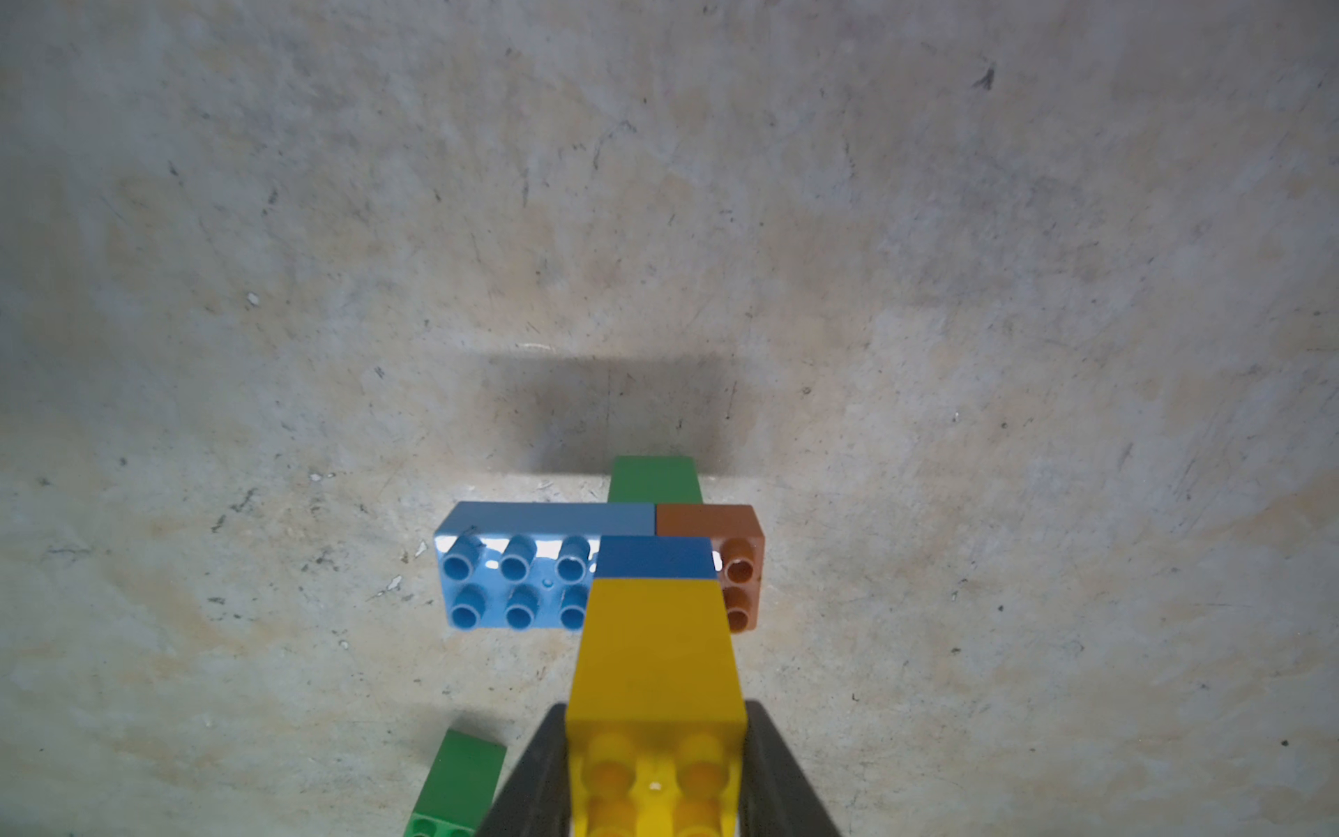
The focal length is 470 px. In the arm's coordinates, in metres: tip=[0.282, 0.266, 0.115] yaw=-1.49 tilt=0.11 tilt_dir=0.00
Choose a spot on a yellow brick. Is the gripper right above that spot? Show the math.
Yellow brick: pixel (657, 719)
Spot straight below the gripper: (665, 712)
Error right in the image ≈ -0.001 m
Error up in the image ≈ 0.009 m
Image right, in the arm's axes = (cos(yaw), sin(yaw)) = (cos(-1.49), sin(-1.49)) = (0.081, -0.997)
Image up, in the arm's axes = (-sin(yaw), cos(yaw)) = (0.997, 0.081)
Move = error right × image right + error up × image up = -0.001 × (0.081, -0.997) + 0.009 × (0.997, 0.081) = (0.009, 0.002) m
Target = tip + move = (0.282, 0.266) + (0.009, 0.002) = (0.291, 0.268) m
Distance to move = √(0.009² + 0.002²) = 0.009 m
Lined up (within 0.02 m)? 0.009 < 0.02, so yes
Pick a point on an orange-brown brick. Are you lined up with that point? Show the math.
Orange-brown brick: pixel (727, 524)
Spot straight below the gripper: (665, 712)
Error right in the image ≈ 0.020 m
Error up in the image ≈ 0.007 m
Image right, in the arm's axes = (cos(yaw), sin(yaw)) = (cos(-1.49), sin(-1.49)) = (0.081, -0.997)
Image up, in the arm's axes = (-sin(yaw), cos(yaw)) = (0.997, 0.081)
Move = error right × image right + error up × image up = 0.020 × (0.081, -0.997) + 0.007 × (0.997, 0.081) = (0.009, -0.019) m
Target = tip + move = (0.282, 0.266) + (0.009, -0.019) = (0.291, 0.247) m
Distance to move = √(0.009² + (-0.019)²) = 0.021 m
Lined up (within 0.02 m)? 0.021 ≥ 0.02, so no
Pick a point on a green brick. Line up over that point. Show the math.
Green brick: pixel (648, 478)
Spot straight below the gripper: (665, 712)
Error right in the image ≈ -0.005 m
Error up in the image ≈ 0.008 m
Image right, in the arm's axes = (cos(yaw), sin(yaw)) = (cos(-1.49), sin(-1.49)) = (0.081, -0.997)
Image up, in the arm's axes = (-sin(yaw), cos(yaw)) = (0.997, 0.081)
Move = error right × image right + error up × image up = -0.005 × (0.081, -0.997) + 0.008 × (0.997, 0.081) = (0.008, 0.006) m
Target = tip + move = (0.282, 0.266) + (0.008, 0.006) = (0.290, 0.272) m
Distance to move = √(0.008² + 0.006²) = 0.010 m
Already lined up (within 0.02 m)? 0.010 < 0.02, so yes
